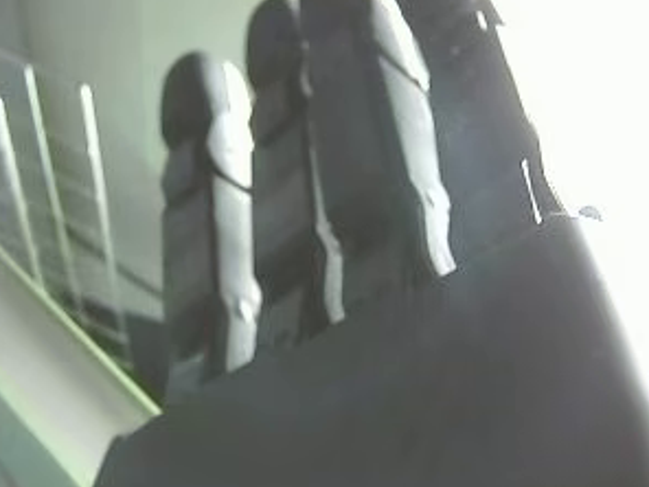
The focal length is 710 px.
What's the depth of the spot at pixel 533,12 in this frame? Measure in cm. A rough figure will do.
About 40 centimetres.
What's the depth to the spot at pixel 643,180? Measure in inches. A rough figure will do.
It's about 18 inches away.
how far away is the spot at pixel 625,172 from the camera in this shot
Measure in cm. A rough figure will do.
Roughly 46 centimetres from the viewpoint.
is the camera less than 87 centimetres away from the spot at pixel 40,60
Yes.
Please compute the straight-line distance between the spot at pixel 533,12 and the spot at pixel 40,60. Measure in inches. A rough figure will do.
About 12 inches.
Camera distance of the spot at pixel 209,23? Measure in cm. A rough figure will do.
About 43 centimetres.
